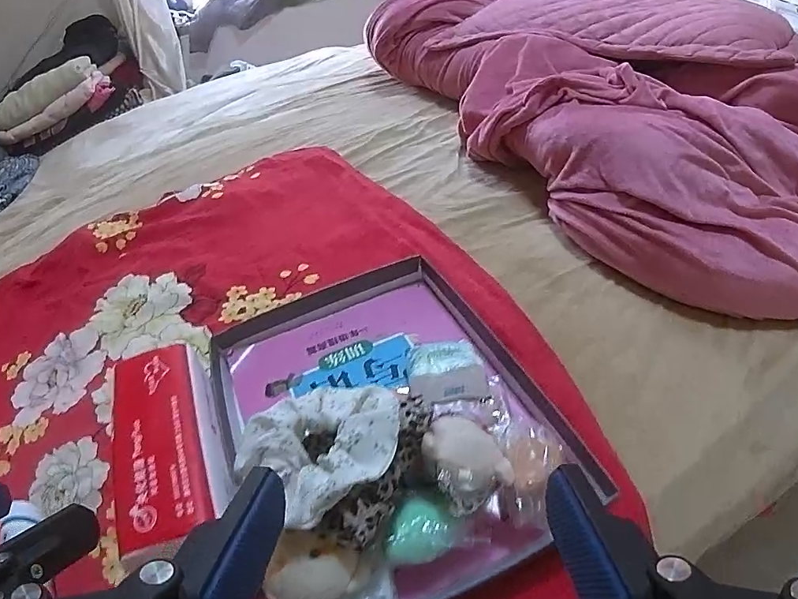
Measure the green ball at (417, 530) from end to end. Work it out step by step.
Real size ≈ 3.9 cm
Opposite edges: (389, 530), (456, 530)
Size in pixels = 456 - 389 = 67 px
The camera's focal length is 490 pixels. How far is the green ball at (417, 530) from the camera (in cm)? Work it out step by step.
Depth = focal length · real size / size in pixels = 490 · 3.9 / 67 = 28.5 cm
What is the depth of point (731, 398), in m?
0.359
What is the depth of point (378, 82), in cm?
113.2
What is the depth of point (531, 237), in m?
0.544
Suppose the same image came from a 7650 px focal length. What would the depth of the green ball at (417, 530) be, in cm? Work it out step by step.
Depth = focal length · real size / size in pixels = 7650 · 3.9 / 67 = 445.3 cm
